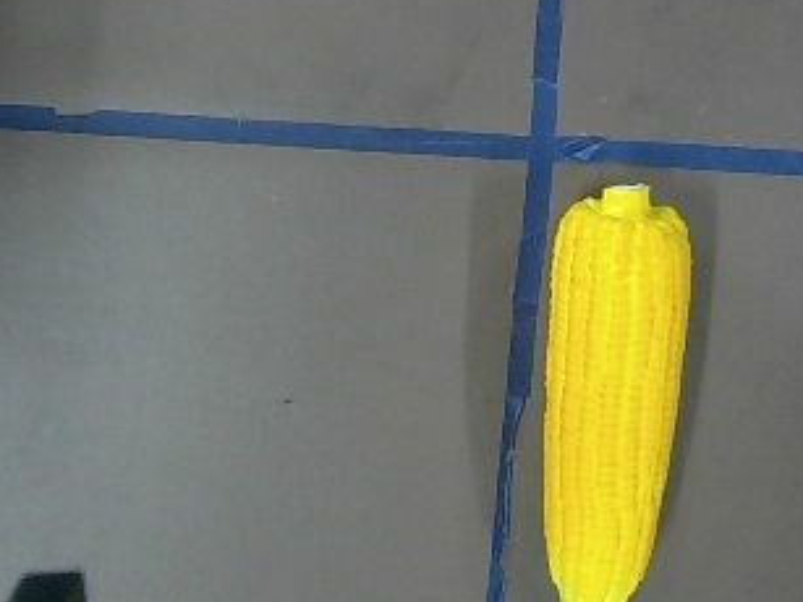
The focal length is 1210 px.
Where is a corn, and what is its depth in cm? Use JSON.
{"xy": [621, 249], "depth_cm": 43.3}
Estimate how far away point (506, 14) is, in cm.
46.1
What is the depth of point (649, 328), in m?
0.43
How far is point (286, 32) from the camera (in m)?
0.46
